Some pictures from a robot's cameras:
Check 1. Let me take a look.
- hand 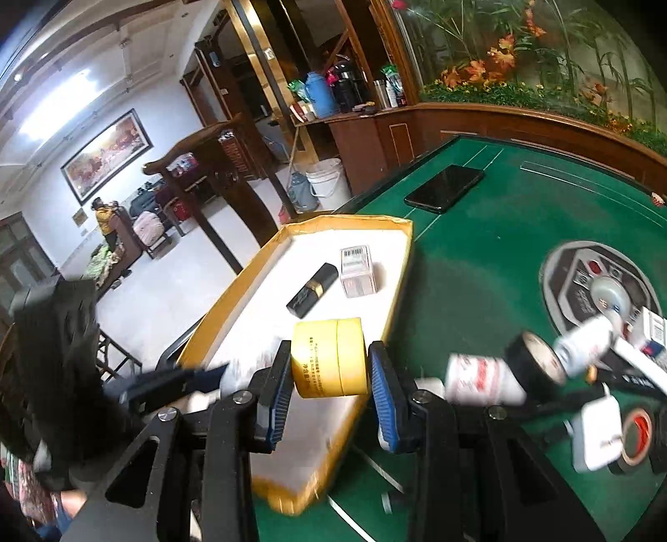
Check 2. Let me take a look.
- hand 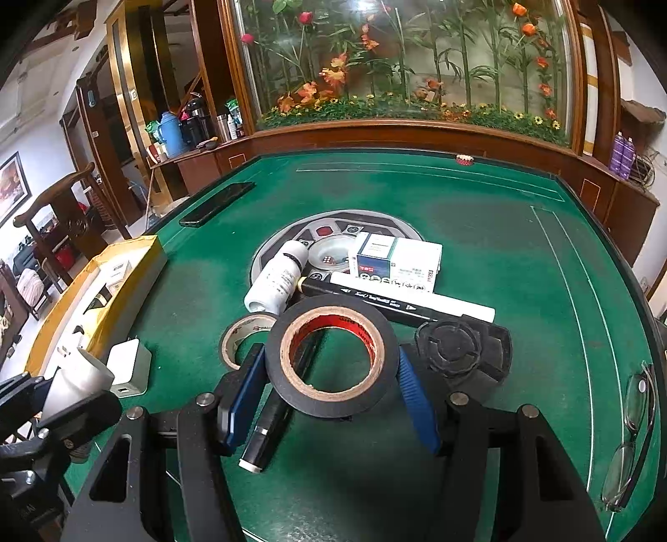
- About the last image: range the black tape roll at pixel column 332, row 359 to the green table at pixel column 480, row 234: 9.1 inches.
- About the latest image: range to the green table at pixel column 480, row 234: 10.7 inches.
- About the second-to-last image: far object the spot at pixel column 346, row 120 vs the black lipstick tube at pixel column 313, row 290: The spot at pixel column 346, row 120.
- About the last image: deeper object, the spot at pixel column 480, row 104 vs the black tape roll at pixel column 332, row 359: The spot at pixel column 480, row 104.
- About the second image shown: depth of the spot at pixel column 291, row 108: 46.5 inches.
